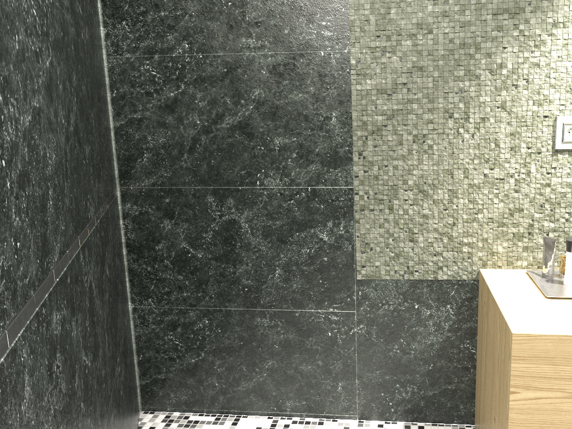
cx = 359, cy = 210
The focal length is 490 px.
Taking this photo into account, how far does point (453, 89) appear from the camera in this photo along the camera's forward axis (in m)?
1.94

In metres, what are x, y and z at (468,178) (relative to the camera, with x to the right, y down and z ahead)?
(0.45, -0.13, 1.99)

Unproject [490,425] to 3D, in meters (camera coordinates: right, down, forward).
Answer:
(0.48, 0.78, 1.78)

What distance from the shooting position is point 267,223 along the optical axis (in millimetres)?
2107

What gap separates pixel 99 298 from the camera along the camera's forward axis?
4.67 feet

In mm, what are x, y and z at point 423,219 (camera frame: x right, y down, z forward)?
(268, 37, 2043)

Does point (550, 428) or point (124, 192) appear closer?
point (550, 428)

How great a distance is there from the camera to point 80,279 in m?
1.16

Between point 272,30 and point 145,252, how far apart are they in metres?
1.12

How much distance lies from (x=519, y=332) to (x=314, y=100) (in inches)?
46.4

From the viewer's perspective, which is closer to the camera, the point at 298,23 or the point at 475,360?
the point at 298,23

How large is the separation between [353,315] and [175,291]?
0.81 metres

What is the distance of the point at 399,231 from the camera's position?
2059 mm

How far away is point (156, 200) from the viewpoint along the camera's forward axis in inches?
84.0

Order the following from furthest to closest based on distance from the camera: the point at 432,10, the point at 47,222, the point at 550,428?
the point at 432,10 > the point at 550,428 > the point at 47,222

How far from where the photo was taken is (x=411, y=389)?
218 centimetres

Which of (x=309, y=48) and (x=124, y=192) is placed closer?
(x=309, y=48)

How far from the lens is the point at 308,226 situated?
2.09 m

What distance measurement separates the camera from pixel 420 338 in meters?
2.14

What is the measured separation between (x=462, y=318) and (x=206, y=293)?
1137 mm

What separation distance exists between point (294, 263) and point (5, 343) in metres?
1.50

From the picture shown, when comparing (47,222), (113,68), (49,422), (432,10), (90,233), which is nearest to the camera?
(49,422)

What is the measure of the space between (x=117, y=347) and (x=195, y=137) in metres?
0.88
